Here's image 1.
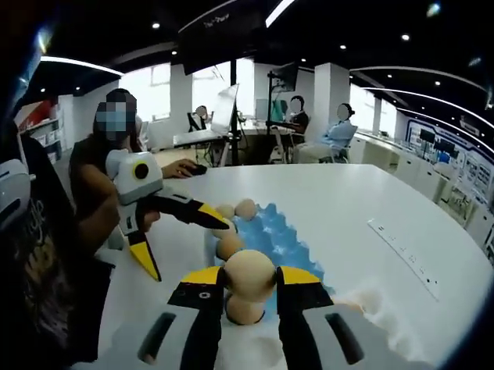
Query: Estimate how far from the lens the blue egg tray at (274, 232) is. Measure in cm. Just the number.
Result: 27.7
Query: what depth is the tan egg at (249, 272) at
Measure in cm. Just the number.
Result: 9.6
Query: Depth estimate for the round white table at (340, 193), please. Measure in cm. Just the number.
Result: 48.4
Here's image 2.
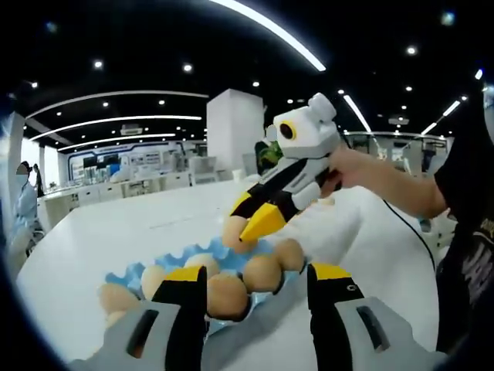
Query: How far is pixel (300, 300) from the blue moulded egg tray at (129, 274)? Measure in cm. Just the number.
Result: 21.2
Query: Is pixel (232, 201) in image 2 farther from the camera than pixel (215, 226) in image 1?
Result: yes
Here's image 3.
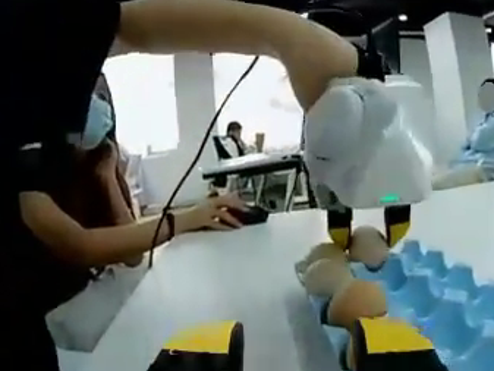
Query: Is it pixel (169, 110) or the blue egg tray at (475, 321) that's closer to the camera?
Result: blue egg tray at (475, 321)
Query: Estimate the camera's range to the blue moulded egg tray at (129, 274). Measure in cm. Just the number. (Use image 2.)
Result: 14.5
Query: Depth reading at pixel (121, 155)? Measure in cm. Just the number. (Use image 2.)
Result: 469.6
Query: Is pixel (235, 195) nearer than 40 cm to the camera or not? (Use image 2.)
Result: no
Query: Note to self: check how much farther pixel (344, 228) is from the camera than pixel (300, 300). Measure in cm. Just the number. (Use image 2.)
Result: 11.5
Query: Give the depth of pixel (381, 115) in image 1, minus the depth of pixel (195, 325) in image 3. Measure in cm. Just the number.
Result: 411.8
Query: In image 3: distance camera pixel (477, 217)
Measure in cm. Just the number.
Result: 41.6
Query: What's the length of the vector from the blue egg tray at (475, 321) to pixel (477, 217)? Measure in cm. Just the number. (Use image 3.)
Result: 35.8
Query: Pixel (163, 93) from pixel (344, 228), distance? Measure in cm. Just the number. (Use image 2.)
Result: 446.6
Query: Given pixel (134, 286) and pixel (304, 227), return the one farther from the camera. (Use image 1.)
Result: pixel (304, 227)
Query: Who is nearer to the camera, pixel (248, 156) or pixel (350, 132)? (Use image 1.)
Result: pixel (350, 132)
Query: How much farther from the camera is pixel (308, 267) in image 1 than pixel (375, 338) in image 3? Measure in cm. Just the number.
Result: 12.3
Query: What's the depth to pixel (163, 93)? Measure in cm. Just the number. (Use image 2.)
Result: 312.3
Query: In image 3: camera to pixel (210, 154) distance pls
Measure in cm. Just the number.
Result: 458.7
